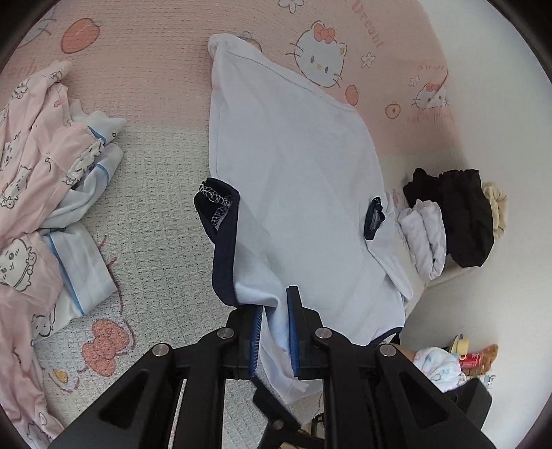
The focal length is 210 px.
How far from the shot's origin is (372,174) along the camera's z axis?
37.2cm

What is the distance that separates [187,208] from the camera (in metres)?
0.18

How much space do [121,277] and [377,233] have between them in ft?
1.16

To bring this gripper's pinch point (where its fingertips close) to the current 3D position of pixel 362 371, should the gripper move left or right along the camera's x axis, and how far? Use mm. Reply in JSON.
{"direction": "right", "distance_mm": 34}

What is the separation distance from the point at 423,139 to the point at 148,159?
83.9 centimetres

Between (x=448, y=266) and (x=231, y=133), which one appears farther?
(x=448, y=266)

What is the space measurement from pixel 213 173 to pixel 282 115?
0.479 feet

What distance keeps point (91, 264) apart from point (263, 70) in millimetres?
336

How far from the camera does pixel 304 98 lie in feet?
1.03

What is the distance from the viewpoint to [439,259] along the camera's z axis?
40.2cm

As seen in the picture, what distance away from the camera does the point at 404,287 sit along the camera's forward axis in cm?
32.7

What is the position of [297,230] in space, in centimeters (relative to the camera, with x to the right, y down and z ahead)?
(2.6, -0.4, 23.3)

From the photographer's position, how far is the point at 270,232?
8.41 inches

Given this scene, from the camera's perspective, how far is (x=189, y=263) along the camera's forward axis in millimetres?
171

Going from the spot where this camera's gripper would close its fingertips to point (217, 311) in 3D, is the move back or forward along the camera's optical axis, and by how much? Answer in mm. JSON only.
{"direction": "forward", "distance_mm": 43}

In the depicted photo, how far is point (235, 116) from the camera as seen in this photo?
0.23 meters

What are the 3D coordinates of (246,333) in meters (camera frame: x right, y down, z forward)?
(-0.011, 0.042, 0.082)

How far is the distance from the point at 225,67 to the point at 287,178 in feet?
0.60

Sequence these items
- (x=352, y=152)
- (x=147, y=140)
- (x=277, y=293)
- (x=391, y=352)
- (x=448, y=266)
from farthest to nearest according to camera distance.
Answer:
(x=448, y=266) → (x=352, y=152) → (x=147, y=140) → (x=277, y=293) → (x=391, y=352)

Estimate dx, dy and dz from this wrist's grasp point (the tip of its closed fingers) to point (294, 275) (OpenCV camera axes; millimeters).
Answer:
(22, 8, 85)

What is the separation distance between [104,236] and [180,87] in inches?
7.88

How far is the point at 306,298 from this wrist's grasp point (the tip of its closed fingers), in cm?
10.0

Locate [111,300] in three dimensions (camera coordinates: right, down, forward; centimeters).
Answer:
(-12.6, 5.2, 12.4)

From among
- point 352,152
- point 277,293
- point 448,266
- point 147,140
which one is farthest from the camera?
point 448,266

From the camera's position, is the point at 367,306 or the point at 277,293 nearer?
the point at 277,293

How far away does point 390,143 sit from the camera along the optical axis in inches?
21.44

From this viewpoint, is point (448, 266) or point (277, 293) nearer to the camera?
point (277, 293)
